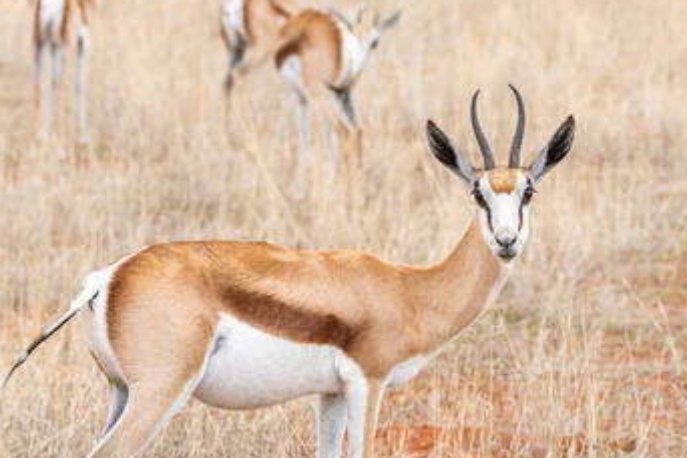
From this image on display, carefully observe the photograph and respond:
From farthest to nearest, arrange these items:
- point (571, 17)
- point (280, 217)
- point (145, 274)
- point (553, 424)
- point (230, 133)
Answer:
point (571, 17), point (230, 133), point (280, 217), point (553, 424), point (145, 274)

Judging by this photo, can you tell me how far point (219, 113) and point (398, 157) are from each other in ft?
7.33

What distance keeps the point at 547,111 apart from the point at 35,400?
922cm

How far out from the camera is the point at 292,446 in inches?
398

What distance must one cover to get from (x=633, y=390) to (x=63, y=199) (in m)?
4.73

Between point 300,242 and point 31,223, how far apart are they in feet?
3.72

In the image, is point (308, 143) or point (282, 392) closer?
point (282, 392)

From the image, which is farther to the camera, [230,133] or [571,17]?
[571,17]

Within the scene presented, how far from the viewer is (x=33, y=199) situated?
1563 centimetres

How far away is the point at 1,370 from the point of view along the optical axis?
1039cm

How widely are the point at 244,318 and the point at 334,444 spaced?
2.55 feet

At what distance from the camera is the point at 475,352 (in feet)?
39.9

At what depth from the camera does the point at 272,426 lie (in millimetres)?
10237

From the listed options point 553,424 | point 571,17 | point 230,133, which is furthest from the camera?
point 571,17

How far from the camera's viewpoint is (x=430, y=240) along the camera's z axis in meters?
14.1

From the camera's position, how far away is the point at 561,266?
14.0 meters

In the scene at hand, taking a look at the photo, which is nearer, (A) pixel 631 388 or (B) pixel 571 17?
(A) pixel 631 388

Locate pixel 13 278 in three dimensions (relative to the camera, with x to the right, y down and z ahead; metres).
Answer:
(-1.23, 0.18, 13.61)

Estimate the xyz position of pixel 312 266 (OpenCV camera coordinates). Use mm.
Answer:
(-65, 78, 7631)

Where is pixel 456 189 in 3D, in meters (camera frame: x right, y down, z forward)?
(0.50, -0.17, 15.91)

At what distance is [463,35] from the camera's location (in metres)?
22.0

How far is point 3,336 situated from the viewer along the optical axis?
11.7m

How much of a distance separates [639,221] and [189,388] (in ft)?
27.4
